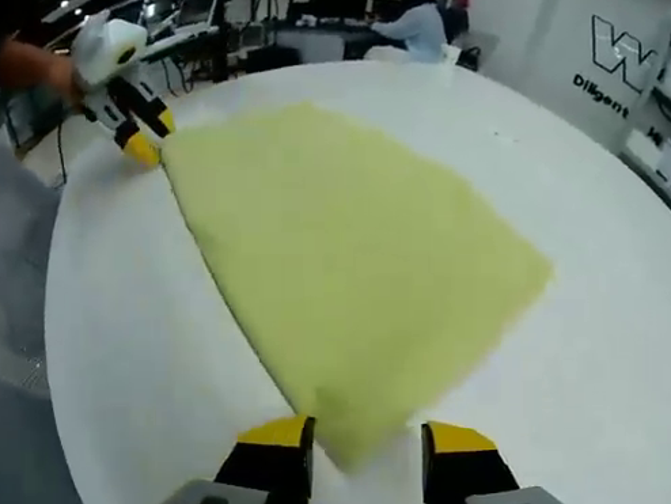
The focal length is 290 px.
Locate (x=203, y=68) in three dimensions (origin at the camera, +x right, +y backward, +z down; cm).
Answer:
(-189.3, -313.5, -262.8)

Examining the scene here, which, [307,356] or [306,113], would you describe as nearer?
[307,356]

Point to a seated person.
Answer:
[423, 25]

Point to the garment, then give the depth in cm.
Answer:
[347,262], 18.0 cm

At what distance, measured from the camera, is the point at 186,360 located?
0.442ft

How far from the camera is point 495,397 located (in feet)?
0.406

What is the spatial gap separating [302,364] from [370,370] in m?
0.034

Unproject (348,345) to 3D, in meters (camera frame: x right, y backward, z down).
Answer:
(0.006, -0.143, 0.048)

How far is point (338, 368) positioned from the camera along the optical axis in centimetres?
13.5

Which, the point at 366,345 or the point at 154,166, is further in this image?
the point at 154,166

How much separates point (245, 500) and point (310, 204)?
19.3 centimetres

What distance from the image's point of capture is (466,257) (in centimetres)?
18.0

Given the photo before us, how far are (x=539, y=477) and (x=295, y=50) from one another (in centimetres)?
274.7

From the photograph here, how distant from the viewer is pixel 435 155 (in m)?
0.290

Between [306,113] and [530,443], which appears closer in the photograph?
[530,443]

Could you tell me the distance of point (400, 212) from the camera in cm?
21.2

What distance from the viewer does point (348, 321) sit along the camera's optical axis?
15.3 cm

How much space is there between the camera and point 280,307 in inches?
6.23

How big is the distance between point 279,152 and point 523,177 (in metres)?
0.279
